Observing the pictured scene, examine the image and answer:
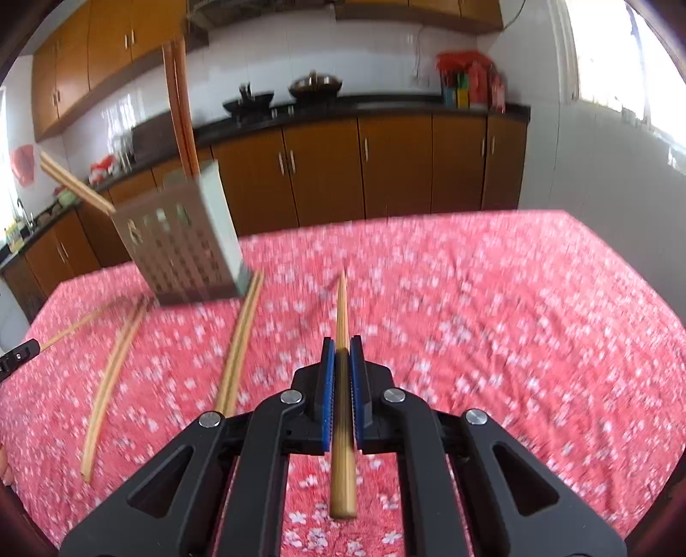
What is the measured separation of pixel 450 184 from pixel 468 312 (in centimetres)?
143.5

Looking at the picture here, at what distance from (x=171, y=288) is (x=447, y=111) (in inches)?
58.78

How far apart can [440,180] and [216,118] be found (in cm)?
153.1

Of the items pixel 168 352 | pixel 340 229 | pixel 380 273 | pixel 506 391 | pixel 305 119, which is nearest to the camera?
pixel 506 391

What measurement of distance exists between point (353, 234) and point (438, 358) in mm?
225

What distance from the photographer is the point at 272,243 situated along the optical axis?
1.217 ft

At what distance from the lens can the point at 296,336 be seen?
23.3cm

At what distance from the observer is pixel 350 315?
0.820 ft

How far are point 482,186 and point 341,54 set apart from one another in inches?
51.22

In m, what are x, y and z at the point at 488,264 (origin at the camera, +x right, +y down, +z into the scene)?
(0.181, -0.017, 0.292)

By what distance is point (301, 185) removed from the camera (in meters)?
1.31

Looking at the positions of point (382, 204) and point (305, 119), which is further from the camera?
point (382, 204)

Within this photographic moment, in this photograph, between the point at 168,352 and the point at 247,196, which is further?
the point at 247,196

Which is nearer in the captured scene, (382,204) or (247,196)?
(247,196)

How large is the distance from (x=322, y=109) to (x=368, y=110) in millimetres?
258

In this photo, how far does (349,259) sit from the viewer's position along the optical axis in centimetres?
32.4

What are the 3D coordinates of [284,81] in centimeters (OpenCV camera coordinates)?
(-39.1, -131.2, 137.1)

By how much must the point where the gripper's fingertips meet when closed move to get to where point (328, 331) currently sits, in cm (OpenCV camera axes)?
(-1.4, 1.2, 10.6)

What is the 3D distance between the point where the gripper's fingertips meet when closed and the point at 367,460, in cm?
8.3

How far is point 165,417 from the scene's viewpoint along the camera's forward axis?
0.538 ft

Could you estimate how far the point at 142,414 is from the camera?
0.535 ft

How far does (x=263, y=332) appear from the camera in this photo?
240 mm

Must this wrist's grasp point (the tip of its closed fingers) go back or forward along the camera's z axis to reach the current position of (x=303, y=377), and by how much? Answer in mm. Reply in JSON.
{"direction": "back", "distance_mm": 40}

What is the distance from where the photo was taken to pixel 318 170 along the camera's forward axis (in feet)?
4.20

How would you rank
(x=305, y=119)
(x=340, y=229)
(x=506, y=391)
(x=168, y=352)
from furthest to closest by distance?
1. (x=305, y=119)
2. (x=340, y=229)
3. (x=168, y=352)
4. (x=506, y=391)

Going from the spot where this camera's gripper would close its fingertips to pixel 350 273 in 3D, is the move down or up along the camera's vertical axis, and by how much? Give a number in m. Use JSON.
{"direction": "up", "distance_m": 0.042}

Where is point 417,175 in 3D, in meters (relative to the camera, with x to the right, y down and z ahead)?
(0.420, -0.577, 1.373)
